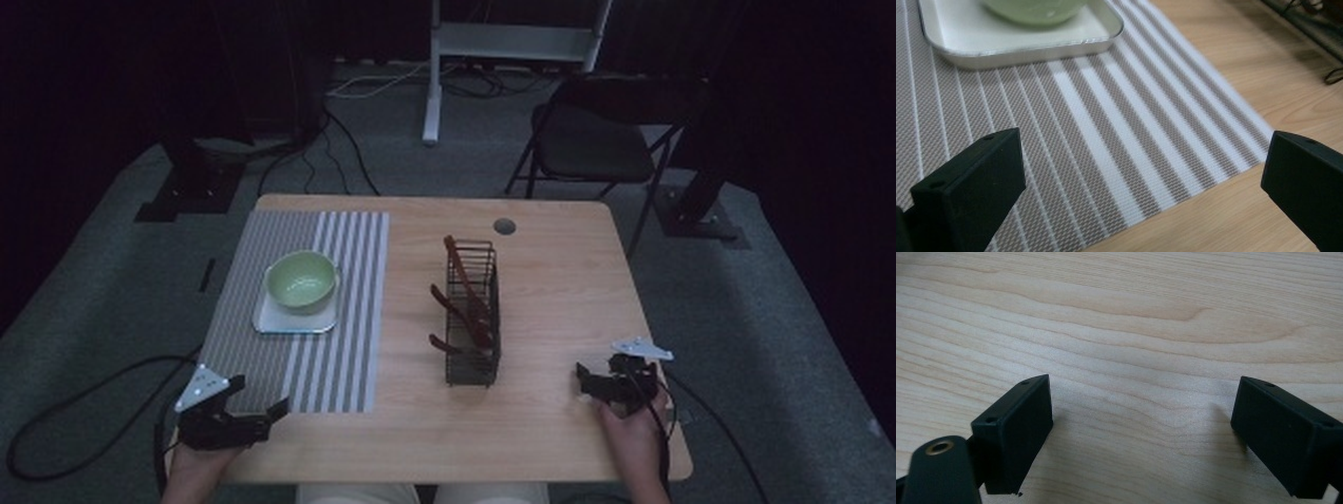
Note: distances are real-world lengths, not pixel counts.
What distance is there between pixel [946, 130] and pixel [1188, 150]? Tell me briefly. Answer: Best guess: 15.5 cm.
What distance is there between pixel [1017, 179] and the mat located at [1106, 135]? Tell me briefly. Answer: Best guess: 8.8 cm.
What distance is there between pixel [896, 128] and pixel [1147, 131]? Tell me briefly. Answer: Best guess: 15.2 cm.
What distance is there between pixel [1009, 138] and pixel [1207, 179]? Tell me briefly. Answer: Best guess: 12.8 cm.
